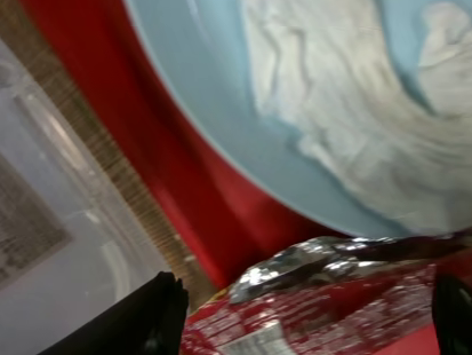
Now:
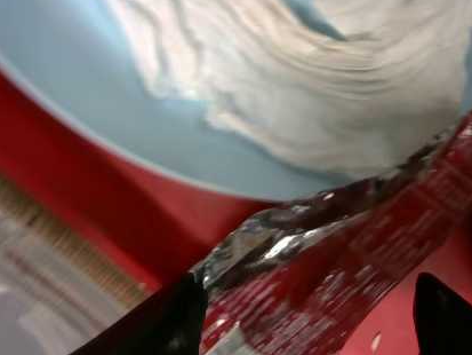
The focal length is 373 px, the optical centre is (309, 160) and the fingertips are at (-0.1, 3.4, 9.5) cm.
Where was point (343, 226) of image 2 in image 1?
[395, 267]
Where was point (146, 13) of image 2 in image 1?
[273, 42]
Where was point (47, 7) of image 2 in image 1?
[193, 16]
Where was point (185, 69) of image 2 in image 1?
[292, 97]
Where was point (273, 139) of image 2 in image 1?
[349, 177]
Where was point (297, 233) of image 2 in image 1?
[351, 260]
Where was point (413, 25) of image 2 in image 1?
out of view
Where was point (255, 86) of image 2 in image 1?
[346, 129]
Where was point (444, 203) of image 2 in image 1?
out of view
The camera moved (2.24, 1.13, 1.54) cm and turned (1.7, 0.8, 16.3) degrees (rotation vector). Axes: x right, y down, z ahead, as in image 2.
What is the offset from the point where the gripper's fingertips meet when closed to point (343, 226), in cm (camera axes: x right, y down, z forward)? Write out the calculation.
Match in image 1: (395, 267)
Lens distortion: small
With the camera's turn undone = (395, 267) rotated by (-1.7, -0.8, -16.3) degrees = (418, 251)
Parallax in x = 418 - 343 = 75 px
Pixels from centre = 418 - 309 = 109 px
Depth = (focal length × move right - pixels from centre × move ahead) / parallax = (373 × 2.24 - 109 × 1.54) / 75 = (835.52 - 167.86) / 75 = 667.66 / 75 = 8.9 cm
Right of the camera = (x - centre x) × depth / focal length = (343 - 309) × 8.9 / 373 = 0.8 cm
Down from the camera = (y - centre y) × depth / focal length = (226 - 160) × 8.9 / 373 = 1.6 cm
Offset = (right, down, depth) - fingertips = (0.8, 1.6, 8.9) - (-0.1, 3.4, 9.5) = (0.9, -1.8, -0.6) cm
Is that point where the fingertips would close? no
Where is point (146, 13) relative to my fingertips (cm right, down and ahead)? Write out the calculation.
Match in image 1: (273, 42)
Lens distortion: small
With the camera's turn undone = (273, 42) rotated by (-1.7, -0.8, -16.3) degrees = (238, 69)
Parallax in x = 238 - 146 = 92 px
Pixels from centre = 238 - 309 = -71 px
Depth = (focal length × move right - pixels from centre × move ahead) / parallax = (373 × 2.24 - (-71) × 1.54) / 92 = (835.52 - (-109.34)) / 92 = 944.86 / 92 = 10.3 cm
Right of the camera = (x - centre x) × depth / focal length = (146 - 309) × 10.3 / 373 = -4.5 cm
Down from the camera = (y - centre y) × depth / focal length = (13 - 160) × 10.3 / 373 = -4.1 cm
Offset = (right, down, depth) - fingertips = (-4.5, -4.1, 10.3) - (-0.1, 3.4, 9.5) = (-4.4, -7.5, 0.8) cm
Is that point where the fingertips would close? no
